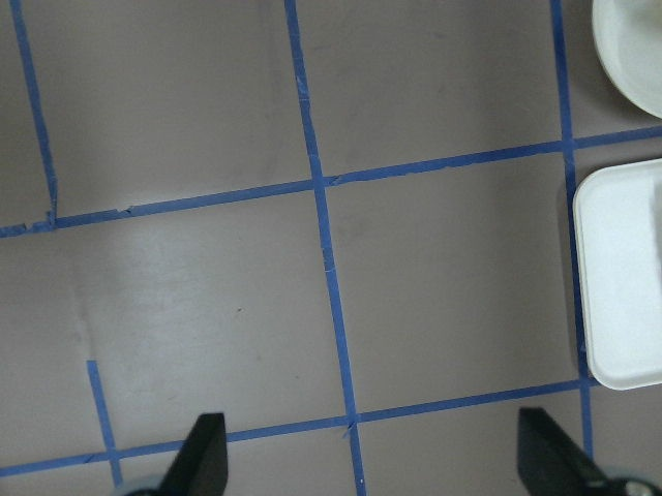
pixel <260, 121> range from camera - 44.7 cm
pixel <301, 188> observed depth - 45.6 cm
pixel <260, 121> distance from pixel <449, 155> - 18.0 cm
